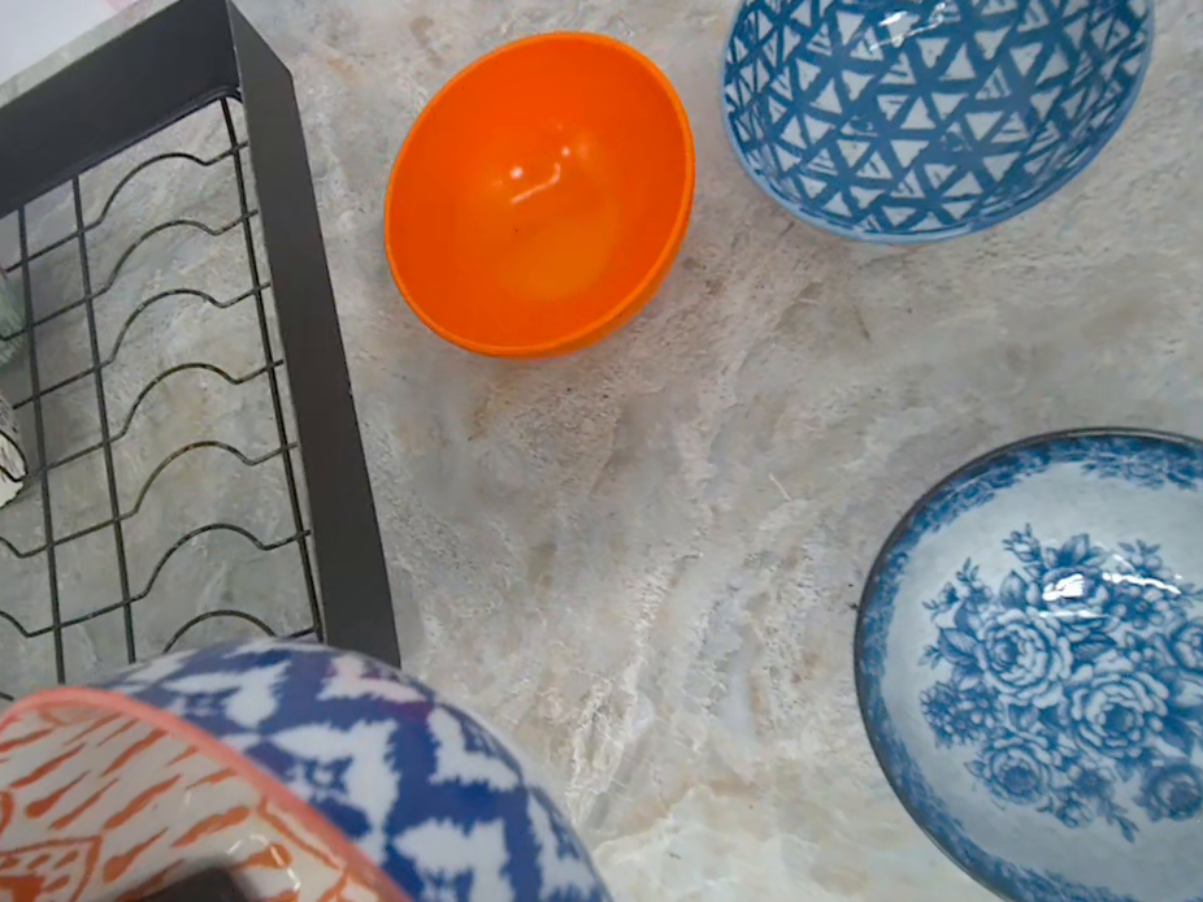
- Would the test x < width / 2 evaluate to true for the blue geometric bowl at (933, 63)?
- No
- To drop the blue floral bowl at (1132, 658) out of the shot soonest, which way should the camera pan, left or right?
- Left
